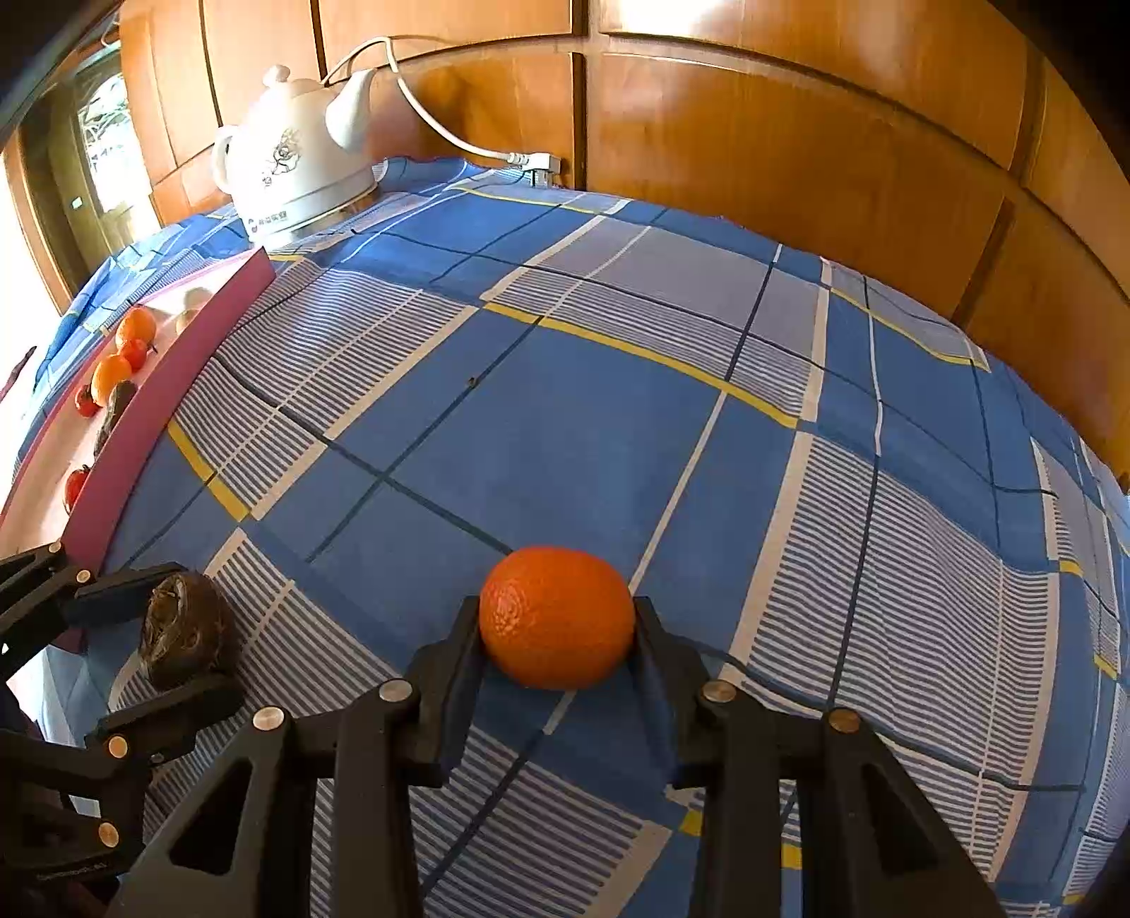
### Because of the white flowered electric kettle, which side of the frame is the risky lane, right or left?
left

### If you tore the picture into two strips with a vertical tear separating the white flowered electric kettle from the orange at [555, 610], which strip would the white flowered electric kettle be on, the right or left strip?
left

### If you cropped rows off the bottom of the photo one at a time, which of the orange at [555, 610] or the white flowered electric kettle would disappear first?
the orange

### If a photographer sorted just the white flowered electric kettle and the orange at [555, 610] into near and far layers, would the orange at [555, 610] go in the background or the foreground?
the foreground

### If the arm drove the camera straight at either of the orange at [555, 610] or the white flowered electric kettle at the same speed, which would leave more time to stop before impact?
the white flowered electric kettle

